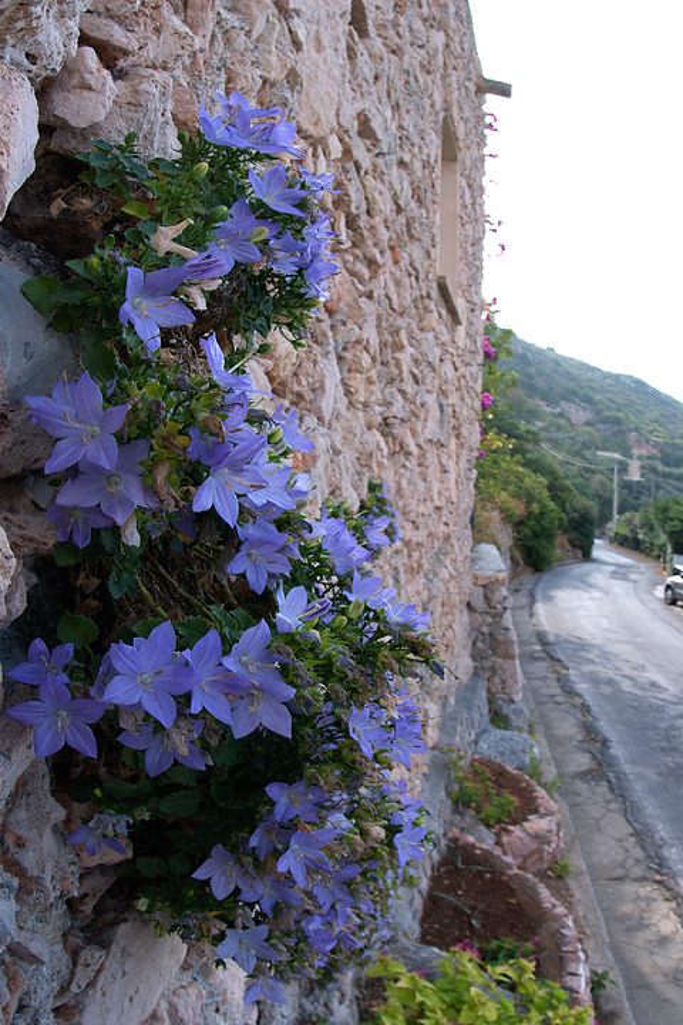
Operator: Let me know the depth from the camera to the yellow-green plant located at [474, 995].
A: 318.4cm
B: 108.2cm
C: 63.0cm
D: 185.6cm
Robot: B: 108.2cm
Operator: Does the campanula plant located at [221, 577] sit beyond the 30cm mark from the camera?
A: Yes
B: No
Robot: A: Yes
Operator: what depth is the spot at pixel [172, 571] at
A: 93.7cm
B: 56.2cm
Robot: B: 56.2cm
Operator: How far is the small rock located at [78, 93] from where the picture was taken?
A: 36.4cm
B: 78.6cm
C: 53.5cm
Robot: C: 53.5cm
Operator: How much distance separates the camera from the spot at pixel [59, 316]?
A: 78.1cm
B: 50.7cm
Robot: B: 50.7cm
